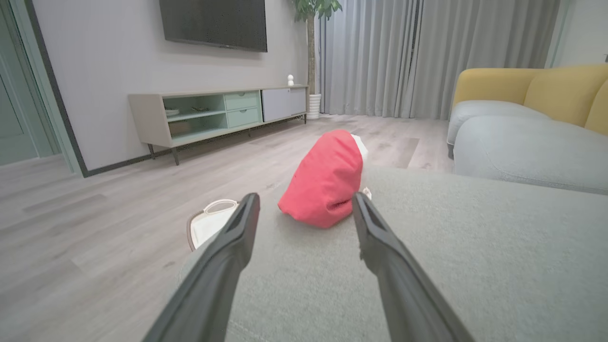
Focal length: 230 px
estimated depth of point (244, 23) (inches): 90
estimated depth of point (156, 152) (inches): 75
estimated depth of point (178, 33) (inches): 69
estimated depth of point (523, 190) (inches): 15
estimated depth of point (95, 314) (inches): 24
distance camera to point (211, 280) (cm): 6
